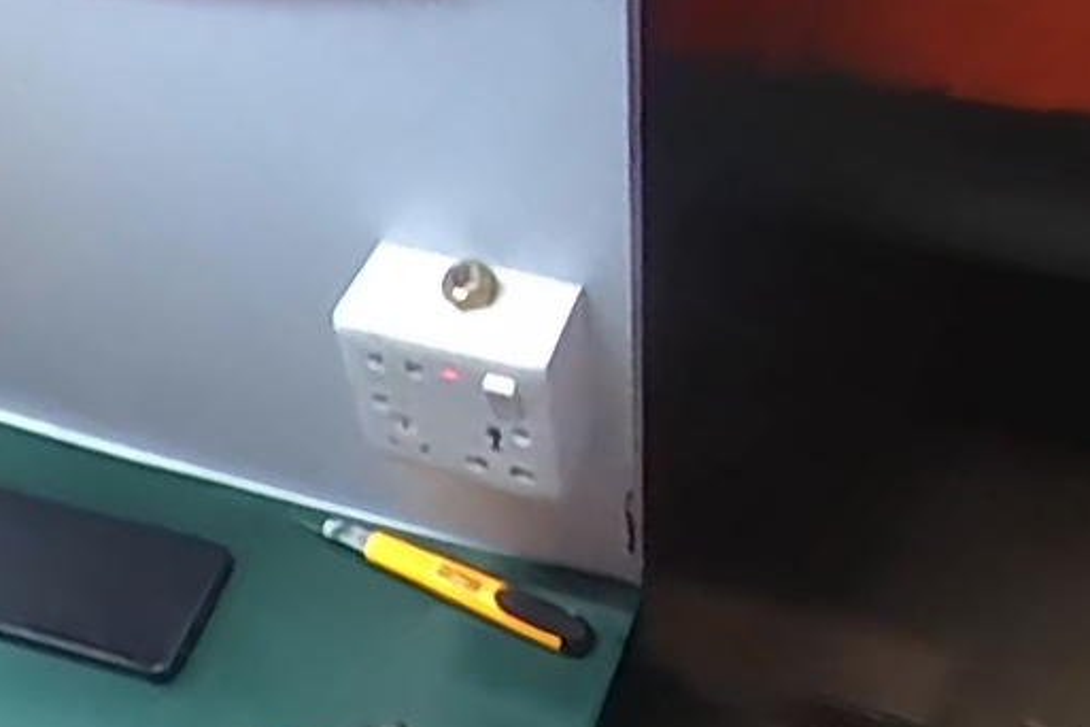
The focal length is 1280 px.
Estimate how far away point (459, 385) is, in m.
0.48
